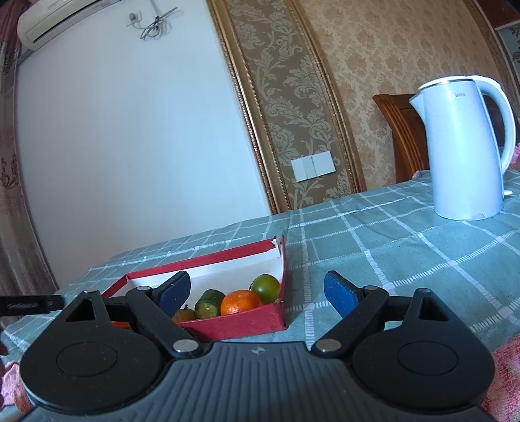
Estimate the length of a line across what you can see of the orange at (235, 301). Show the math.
Real size ≈ 4.1 cm
Opposite edges: (220, 305), (258, 296)
Apparent size = √((258 − 220)² + (305 − 296)²) = 39 px
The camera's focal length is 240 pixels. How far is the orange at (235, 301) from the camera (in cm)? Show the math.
Distance = focal length × real size / apparent size = 240 × 4.1 / 39 = 25.2 cm
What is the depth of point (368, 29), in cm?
91.8
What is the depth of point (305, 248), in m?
0.40
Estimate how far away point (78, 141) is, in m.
0.88
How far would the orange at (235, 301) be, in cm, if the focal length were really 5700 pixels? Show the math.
Distance = focal length × real size / apparent size = 5700 × 4.1 / 39 = 599.2 cm
